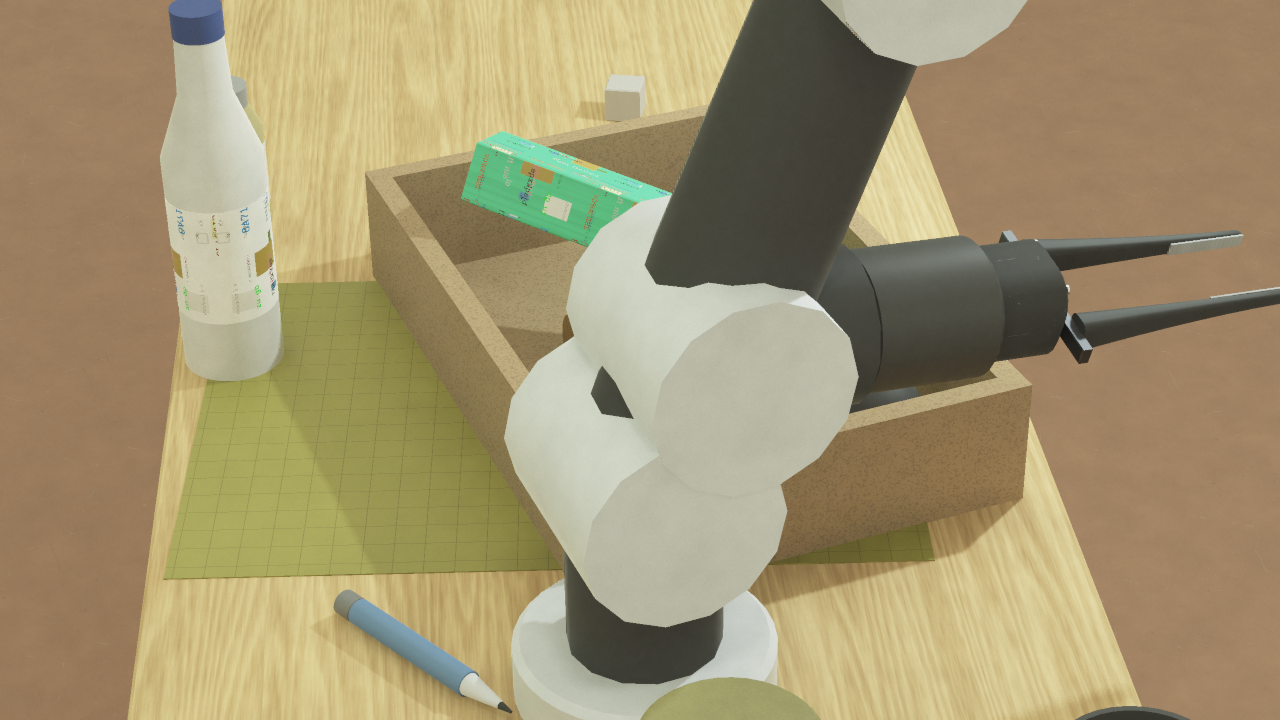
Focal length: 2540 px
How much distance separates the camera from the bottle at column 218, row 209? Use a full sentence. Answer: From the viewpoint of this photo, the bottle at column 218, row 209 is 1.47 m away.
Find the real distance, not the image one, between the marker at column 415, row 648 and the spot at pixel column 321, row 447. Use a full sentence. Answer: The straight-line distance between the marker at column 415, row 648 and the spot at pixel column 321, row 447 is 0.21 m.
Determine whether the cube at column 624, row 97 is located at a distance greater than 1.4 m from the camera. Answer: Yes.
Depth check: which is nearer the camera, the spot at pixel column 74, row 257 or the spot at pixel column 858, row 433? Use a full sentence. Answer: Measured from the camera, the closer of the spot at pixel column 74, row 257 and the spot at pixel column 858, row 433 is the spot at pixel column 858, row 433.
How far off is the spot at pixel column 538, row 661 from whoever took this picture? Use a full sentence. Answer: Measured from the camera, the spot at pixel column 538, row 661 is 1.25 m away.
